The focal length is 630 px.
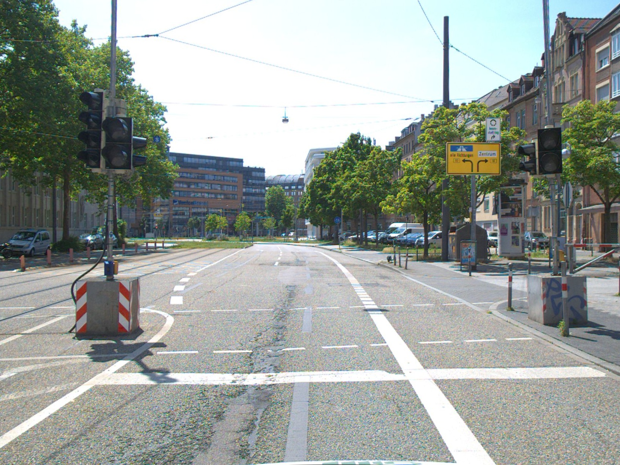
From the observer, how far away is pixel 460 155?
25.0 metres

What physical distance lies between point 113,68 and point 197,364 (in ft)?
15.2

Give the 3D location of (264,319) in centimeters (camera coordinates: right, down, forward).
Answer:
(-82, 148, 1122)

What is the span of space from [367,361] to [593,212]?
4685cm

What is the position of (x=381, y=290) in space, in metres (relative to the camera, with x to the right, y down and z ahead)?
(1.89, 1.46, 16.37)

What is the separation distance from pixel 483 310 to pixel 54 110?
101 ft

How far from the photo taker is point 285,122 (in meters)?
47.7

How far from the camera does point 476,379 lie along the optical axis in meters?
6.56

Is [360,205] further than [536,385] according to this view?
Yes

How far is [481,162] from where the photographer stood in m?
25.0

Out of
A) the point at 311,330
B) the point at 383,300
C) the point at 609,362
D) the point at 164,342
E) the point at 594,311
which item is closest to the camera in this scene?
the point at 609,362

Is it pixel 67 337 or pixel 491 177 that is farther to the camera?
pixel 491 177

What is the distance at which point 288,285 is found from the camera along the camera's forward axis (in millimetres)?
18391

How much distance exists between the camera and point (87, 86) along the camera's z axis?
37.5m

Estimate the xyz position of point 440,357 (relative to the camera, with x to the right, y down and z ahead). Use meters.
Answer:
(1.62, 1.47, 7.68)

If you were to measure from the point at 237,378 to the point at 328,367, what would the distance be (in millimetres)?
1055

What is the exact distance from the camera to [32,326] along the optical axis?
10410 millimetres

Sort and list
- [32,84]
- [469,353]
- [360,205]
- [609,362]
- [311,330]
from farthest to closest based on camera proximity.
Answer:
[360,205] → [32,84] → [311,330] → [469,353] → [609,362]

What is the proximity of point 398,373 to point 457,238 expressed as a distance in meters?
24.2

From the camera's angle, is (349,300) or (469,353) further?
(349,300)

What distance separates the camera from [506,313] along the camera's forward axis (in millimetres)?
11638

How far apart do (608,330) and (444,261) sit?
2117 centimetres

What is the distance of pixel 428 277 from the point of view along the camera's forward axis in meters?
22.4
